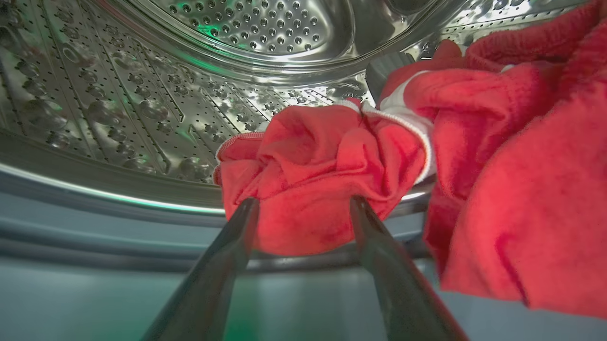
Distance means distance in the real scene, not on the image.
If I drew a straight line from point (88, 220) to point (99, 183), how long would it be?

0.023 metres

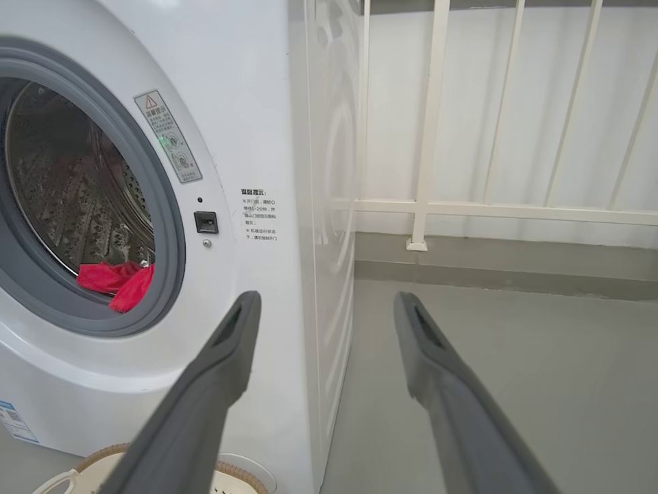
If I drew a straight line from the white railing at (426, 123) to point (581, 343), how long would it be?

0.662 metres

